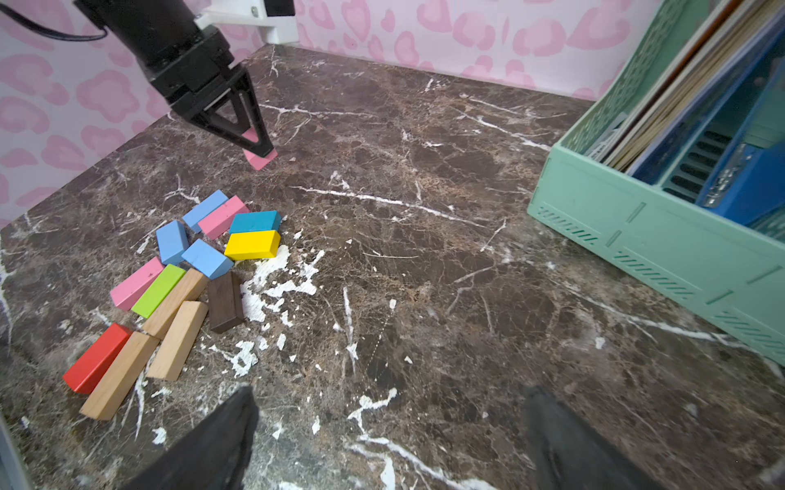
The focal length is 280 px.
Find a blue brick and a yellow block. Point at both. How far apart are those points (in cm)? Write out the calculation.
Blue brick: pixel (173, 240), depth ≈ 36.2 cm
Yellow block: pixel (254, 243), depth ≈ 34.0 cm
Offset across the image ≈ 11.9 cm
Depth offset = 36.2 − 34.0 = 2.2 cm
Total distance = √(offset across the image² + depth offset²) = √(11.9² + 2.2²) = 12.1 cm
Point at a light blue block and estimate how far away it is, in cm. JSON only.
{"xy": [216, 199], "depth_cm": 39.4}
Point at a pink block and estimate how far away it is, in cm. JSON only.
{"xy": [132, 288], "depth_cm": 33.0}
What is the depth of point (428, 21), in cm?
49.9
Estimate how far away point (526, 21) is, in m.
0.423
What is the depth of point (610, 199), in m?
0.240
